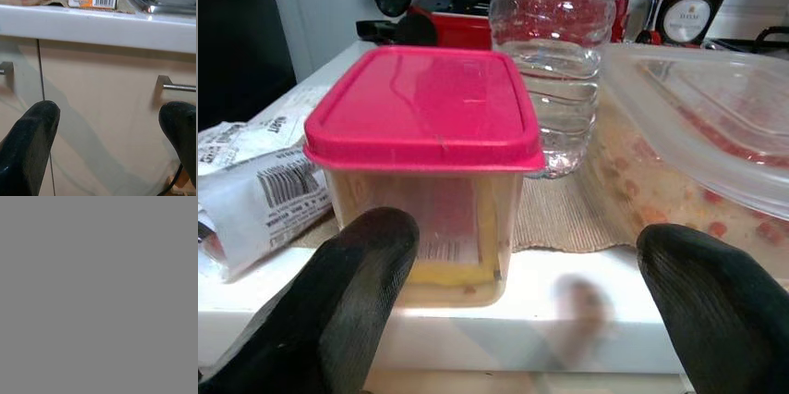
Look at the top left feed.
### What's the depth to pixel x=180, y=78?
Depth: 10.8 inches.

### What's the spatial distance between the cabinet doors @ x=99, y=102 and pixel x=180, y=78?
It comes to 5.3 inches.

### Please compute the straight-line distance between pixel x=116, y=87 and pixel x=57, y=107.
Approximately 7.9 inches.

### camera-to-pixel x=116, y=87 minus camera-to-pixel x=57, y=107?
Close to 7.6 inches.

### What distance separates pixel x=118, y=115 from the camera?
That's 12.9 inches.

### How far back from the lens is the cabinet doors @ x=99, y=102?
Roughly 12.4 inches.

